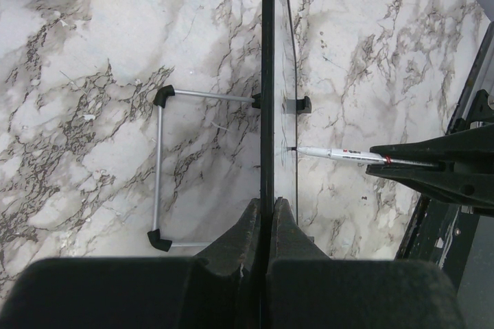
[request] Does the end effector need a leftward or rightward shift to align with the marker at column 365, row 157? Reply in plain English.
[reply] Relative to my fingers, the marker at column 365, row 157 is on my right.
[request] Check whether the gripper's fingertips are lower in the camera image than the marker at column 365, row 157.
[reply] Yes.
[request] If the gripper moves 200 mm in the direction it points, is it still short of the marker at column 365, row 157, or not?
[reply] No
